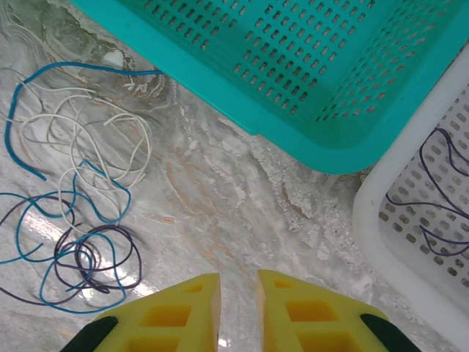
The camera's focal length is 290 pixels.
How far should you strafe to line up with the teal basket located at 326,77, in cm? A rough figure will do. Digits only. Count right as positive.

8

How far ahead of your fingertips is the white basket located at 415,280, counting only the way the gripper faces, in cm? A rough figure will do. Digits only.

4

am i left of the white basket located at 415,280

Yes

Which direction along the image's vertical axis must the gripper shift to point at the teal basket located at 326,77?

up

By how much should the gripper move forward to bring its tips level with the teal basket located at 326,77, in cm? A rough figure will do. Digits only.

20

